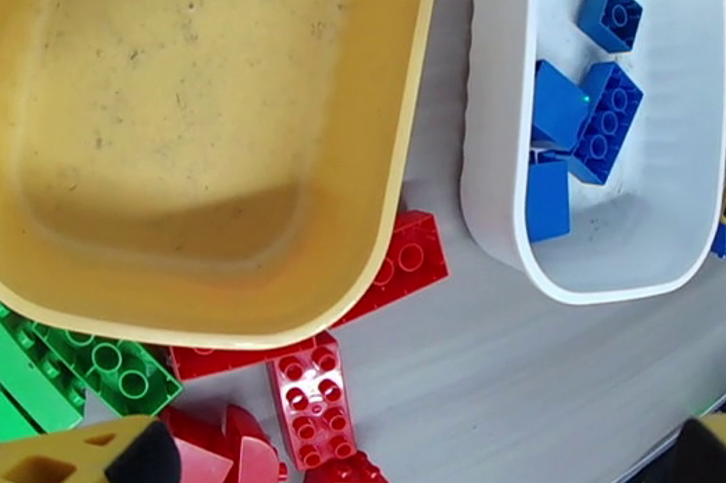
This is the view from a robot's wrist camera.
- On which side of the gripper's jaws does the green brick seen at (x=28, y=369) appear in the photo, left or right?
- Left.
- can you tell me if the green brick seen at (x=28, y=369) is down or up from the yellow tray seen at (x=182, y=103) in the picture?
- Down.
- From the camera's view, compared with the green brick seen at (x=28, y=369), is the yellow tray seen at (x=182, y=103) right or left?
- Right.
